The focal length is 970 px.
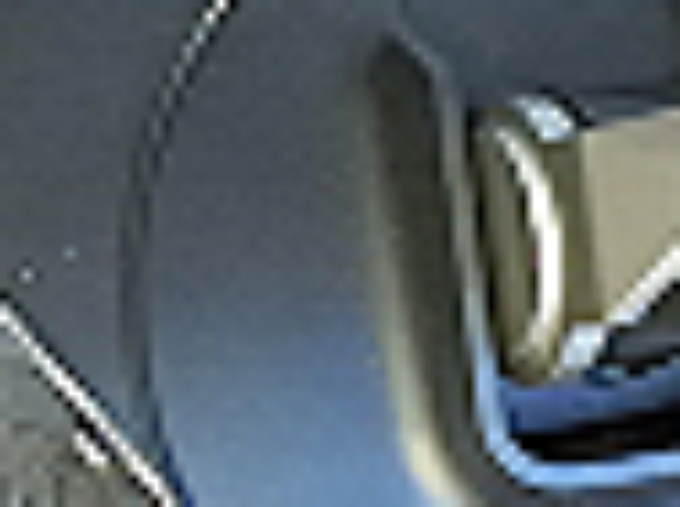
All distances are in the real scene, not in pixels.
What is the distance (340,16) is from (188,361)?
0.576 feet

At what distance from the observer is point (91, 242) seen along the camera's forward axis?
414 millimetres

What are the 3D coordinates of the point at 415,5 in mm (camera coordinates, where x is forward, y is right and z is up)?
(502, 40, 129)

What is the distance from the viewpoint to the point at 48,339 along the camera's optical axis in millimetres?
402

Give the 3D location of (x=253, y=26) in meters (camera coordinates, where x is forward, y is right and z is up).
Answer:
(0.449, -0.038, 0.104)

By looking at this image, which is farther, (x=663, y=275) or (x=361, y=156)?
(x=361, y=156)

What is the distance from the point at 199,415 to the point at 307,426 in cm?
4.6

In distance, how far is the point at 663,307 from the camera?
341 millimetres

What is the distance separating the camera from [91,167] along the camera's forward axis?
0.42 m

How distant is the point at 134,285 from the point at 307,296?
0.238ft

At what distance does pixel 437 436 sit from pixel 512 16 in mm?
231

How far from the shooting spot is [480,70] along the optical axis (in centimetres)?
49.9

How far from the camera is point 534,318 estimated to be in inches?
15.08

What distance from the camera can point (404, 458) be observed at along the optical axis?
427 mm

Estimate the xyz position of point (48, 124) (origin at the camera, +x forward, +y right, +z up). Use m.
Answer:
(0.419, -0.120, 0.054)

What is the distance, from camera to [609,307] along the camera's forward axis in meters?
0.35

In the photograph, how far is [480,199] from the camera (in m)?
0.41

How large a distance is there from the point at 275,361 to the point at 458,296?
0.08m

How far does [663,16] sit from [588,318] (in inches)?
10.08
